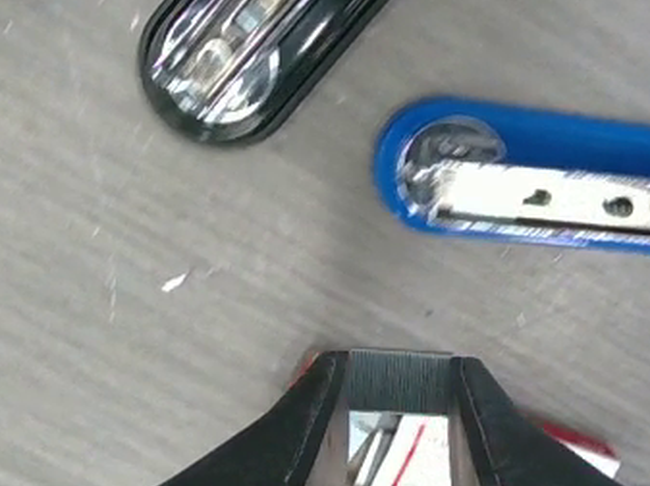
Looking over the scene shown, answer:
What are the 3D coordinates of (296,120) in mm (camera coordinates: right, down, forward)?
(-7, -33, 209)

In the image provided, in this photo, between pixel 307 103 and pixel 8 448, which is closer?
pixel 307 103

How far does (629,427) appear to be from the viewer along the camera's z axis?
0.737ft

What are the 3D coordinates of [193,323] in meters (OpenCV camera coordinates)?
(-0.038, 0.024, 0.227)

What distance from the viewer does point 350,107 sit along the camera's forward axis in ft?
0.68

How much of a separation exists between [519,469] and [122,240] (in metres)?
0.16

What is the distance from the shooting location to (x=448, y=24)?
0.20 meters

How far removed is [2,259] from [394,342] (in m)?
0.12

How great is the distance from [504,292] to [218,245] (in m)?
0.08

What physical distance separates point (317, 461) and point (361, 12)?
13.0 centimetres

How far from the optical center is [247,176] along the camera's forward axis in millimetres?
214

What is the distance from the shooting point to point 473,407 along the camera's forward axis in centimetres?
10.9

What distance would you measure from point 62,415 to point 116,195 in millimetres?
72

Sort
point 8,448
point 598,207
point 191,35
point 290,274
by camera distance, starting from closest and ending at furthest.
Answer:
point 598,207
point 191,35
point 290,274
point 8,448

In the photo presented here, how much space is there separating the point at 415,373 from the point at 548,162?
0.271 feet

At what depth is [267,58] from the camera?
19.7 cm

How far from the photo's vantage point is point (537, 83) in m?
0.20

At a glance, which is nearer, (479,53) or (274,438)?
(274,438)

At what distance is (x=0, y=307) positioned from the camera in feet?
0.76

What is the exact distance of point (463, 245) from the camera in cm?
21.4

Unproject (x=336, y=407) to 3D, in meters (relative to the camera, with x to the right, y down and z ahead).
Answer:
(0.002, 0.027, 0.122)

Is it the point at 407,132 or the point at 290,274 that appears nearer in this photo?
the point at 407,132

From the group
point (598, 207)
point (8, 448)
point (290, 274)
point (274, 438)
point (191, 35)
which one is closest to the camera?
point (274, 438)
